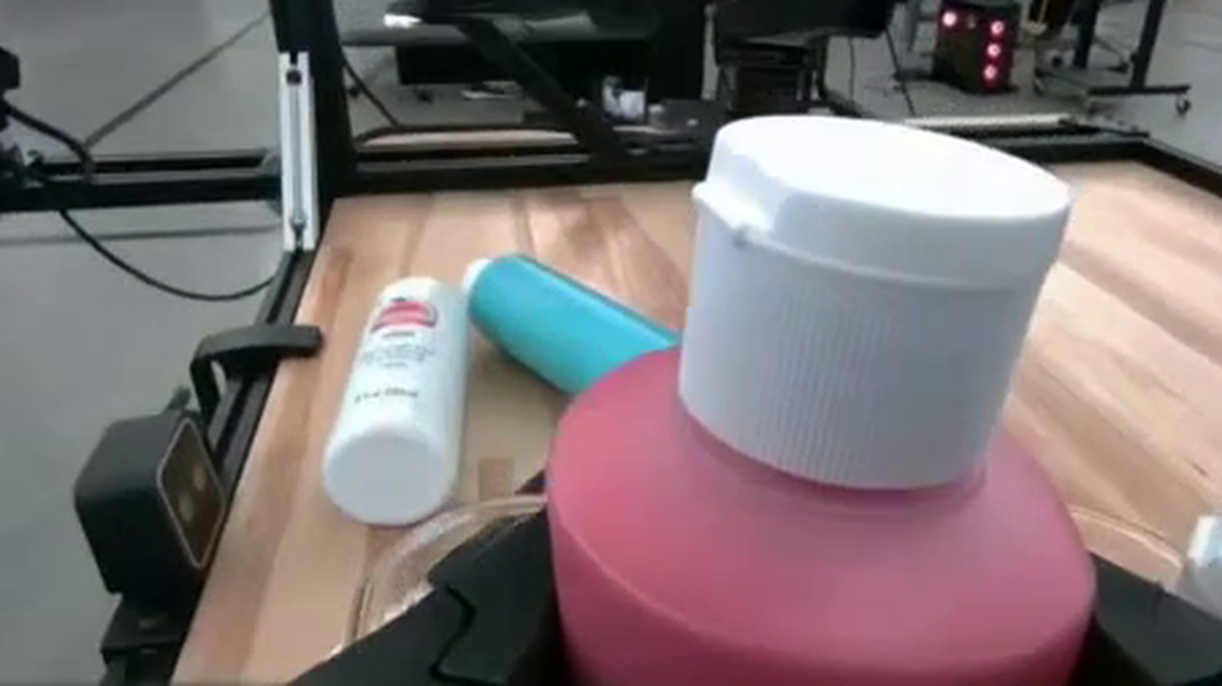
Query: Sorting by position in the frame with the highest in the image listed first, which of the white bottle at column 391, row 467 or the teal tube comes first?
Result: The teal tube.
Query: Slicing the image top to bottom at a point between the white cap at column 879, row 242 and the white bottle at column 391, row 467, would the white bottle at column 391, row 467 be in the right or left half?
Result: Left.
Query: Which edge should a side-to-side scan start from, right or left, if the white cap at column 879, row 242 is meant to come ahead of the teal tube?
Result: Right.
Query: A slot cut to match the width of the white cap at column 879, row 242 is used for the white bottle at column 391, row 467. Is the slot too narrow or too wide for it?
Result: Too narrow.
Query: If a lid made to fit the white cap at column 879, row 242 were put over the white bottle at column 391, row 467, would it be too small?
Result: Yes.
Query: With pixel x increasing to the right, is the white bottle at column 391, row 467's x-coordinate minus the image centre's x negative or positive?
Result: Negative.
